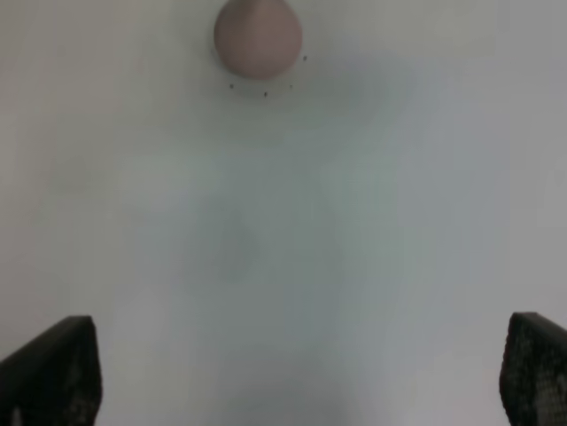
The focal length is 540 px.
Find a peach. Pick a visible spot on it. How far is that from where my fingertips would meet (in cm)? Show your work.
Where the fingertips would meet: pixel (296, 348), depth ≈ 12.0 cm
Peach: pixel (258, 38), depth ≈ 39.7 cm
Ahead = object depth - fingertip depth = 39.7 - 12.0 = 27.7 cm
Right of the fingertips ≈ -2.2 cm
Down from the fingertips ≈ -15.8 cm
Straight-line distance = √(ahead² + right² + down²) = √(27.7² + (-2.2)² + (-15.8)²) = 32.0 cm
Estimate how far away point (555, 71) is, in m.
0.453
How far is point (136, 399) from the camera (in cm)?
35.5
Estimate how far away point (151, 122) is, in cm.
42.6
